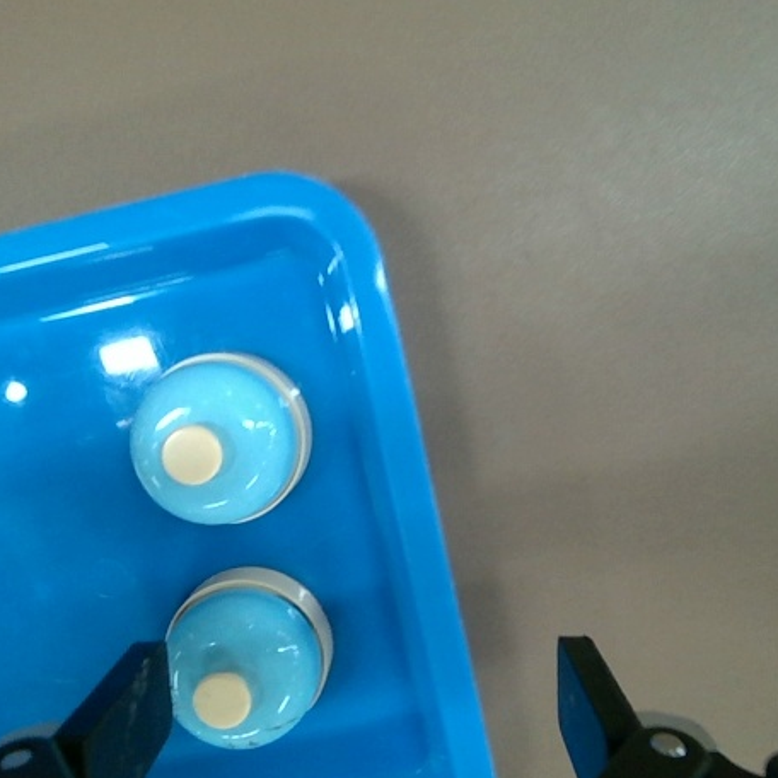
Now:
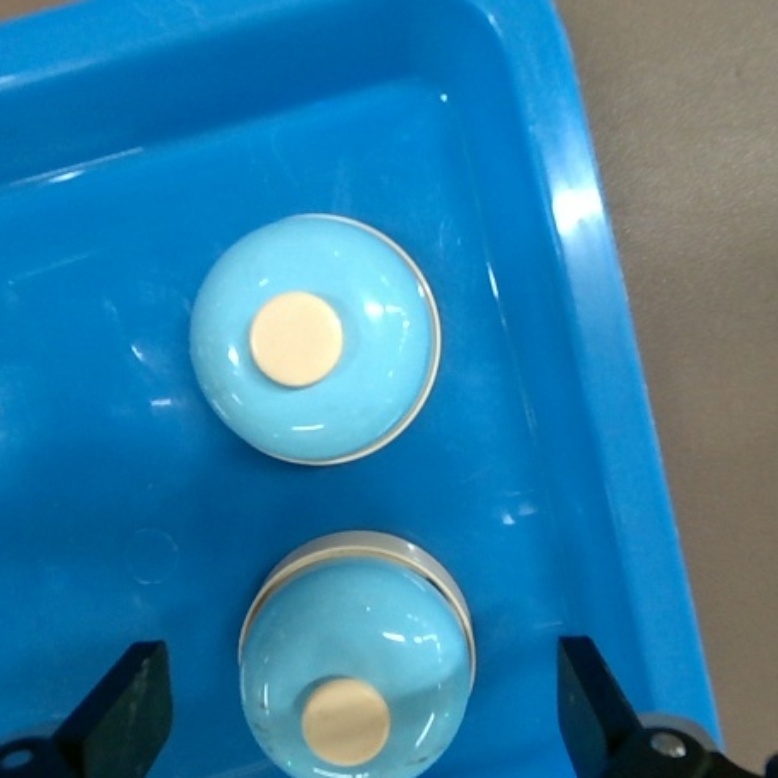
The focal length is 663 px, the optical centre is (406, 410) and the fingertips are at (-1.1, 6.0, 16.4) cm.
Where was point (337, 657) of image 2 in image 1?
[221, 658]
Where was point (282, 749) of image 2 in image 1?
[184, 716]
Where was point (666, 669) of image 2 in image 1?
[442, 685]
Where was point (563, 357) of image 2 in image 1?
[378, 456]
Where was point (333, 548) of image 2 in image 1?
[231, 580]
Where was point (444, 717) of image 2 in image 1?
[295, 699]
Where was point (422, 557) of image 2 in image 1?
[295, 586]
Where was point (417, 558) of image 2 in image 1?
[286, 588]
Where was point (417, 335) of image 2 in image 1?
[282, 436]
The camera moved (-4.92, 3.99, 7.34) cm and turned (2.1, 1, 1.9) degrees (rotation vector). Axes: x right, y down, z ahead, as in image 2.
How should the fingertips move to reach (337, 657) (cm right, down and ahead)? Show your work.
Same point in image 1: (221, 658)
Lens distortion: small
Corrected for the turn = (221, 658) rotated by (-2.1, -1, -1.9) degrees = (215, 694)
Parallax in x = 215 - 337 = -122 px
Pixels from centre = 215 - 406 = -191 px
Depth = (focal length · move right - pixels from centre · move ahead) / parallax = (663 · (-4.92) - (-191) · 7.34) / (-122) = (-3261.96 - (-1401.94)) / (-122) = -1860.02 / (-122) = 15.2 cm
Right of the camera = (x - centre x) · depth / focal length = (337 - 406) · 15.2 / 663 = -1.6 cm
Down from the camera = (y - centre y) · depth / focal length = (657 - 410) · 15.2 / 663 = 5.7 cm
Offset = (right, down, depth) - fingertips = (-1.6, 5.7, 15.2) - (-1.1, 6.0, 16.4) = (-0.5, -0.3, -1.2) cm
Would closing now pinch that exact spot? yes
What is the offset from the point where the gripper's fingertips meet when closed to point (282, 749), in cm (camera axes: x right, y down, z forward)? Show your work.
Same point in image 1: (184, 716)
Lens distortion: small
Corrected for the turn = (184, 716) rotated by (-2.1, -1, -1.9) degrees = (178, 756)
Parallax in x = 178 - 282 = -104 px
Pixels from centre = 178 - 406 = -228 px
Depth = (focal length · move right - pixels from centre · move ahead) / parallax = (663 · (-4.92) - (-228) · 7.34) / (-104) = (-3261.96 - (-1673.52)) / (-104) = -1588.44 / (-104) = 15.3 cm
Right of the camera = (x - centre x) · depth / focal length = (282 - 406) · 15.3 / 663 = -2.9 cm
Down from the camera = (y - centre y) · depth / focal length = (749 - 410) · 15.3 / 663 = 7.8 cm
Offset = (right, down, depth) - fingertips = (-2.9, 7.8, 15.3) - (-1.1, 6.0, 16.4) = (-1.8, 1.8, -1.1) cm
Would closing now pinch that exact spot? maybe
